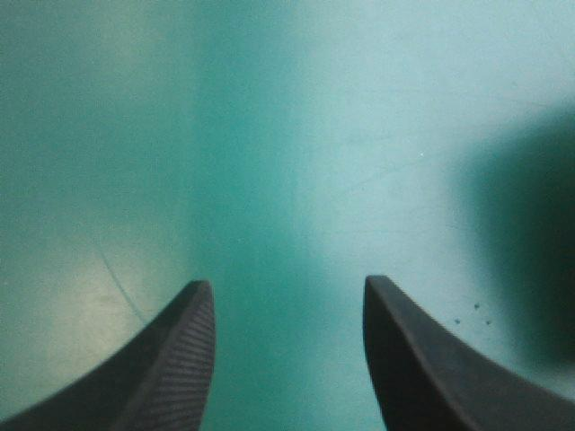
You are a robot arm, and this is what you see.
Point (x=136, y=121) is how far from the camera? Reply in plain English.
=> Roughly 26.7 cm.
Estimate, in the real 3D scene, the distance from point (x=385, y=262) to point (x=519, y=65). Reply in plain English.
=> approx 14.2 cm
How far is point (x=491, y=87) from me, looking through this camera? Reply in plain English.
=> I'd estimate 26.5 cm.
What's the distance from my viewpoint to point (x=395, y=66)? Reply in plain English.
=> 26.8 cm.
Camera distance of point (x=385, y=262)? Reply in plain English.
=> It's 25.2 cm away.
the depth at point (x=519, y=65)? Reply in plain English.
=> 26.6 cm, roughly.
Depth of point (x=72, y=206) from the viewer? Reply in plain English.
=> That's 26.1 cm.
